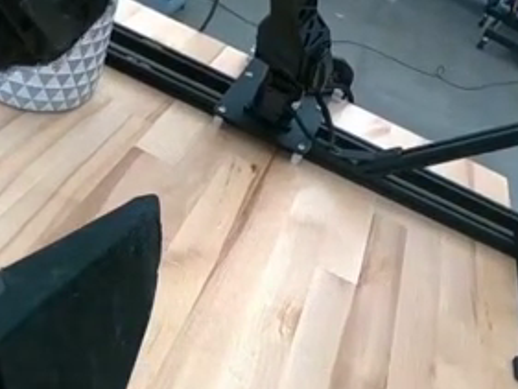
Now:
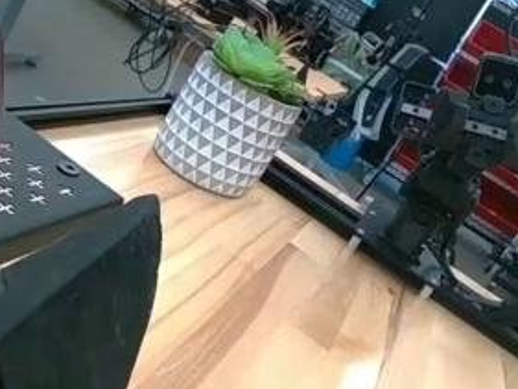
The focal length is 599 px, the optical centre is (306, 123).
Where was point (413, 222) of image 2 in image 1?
[274, 90]
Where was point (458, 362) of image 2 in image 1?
[314, 234]
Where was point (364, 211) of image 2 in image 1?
[239, 72]
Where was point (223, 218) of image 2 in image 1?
[52, 143]
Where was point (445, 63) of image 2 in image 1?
out of view
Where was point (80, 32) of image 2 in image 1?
out of view
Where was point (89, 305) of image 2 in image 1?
on the gripper
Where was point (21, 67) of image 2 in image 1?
out of view
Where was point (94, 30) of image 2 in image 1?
out of view
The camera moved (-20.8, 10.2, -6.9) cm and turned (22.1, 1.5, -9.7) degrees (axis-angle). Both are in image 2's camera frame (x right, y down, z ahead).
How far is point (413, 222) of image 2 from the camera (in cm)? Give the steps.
In image 1: (274, 90)
Lens distortion: small
Corrected for the turn = (274, 90) rotated by (-22.1, -1.5, 9.7) degrees = (242, 321)
Disparity in x = 242 - 413 = -171 px
Pixels from centre = 242 - 306 = -64 px
Depth = (focal length * move right - pixels from centre * move ahead) / disparity = (599 * (-20.8) - (-64) * (-6.9)) / (-171) = (-12459.2 - 441.6) / (-171) = -12900.8 / (-171) = 75.4 cm
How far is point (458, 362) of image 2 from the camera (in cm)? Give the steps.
In image 1: (314, 234)
Lens distortion: small
Corrected for the turn = (314, 234) rotated by (-22.1, -1.5, 9.7) degrees = (254, 503)
Disparity in x = 254 - 458 = -204 px
Pixels from centre = 254 - 306 = -52 px
Depth = (focal length * move right - pixels from centre * move ahead) / disparity = (599 * (-20.8) - (-52) * (-6.9)) / (-204) = (-12459.2 - 358.8) / (-204) = -12818 / (-204) = 62.8 cm
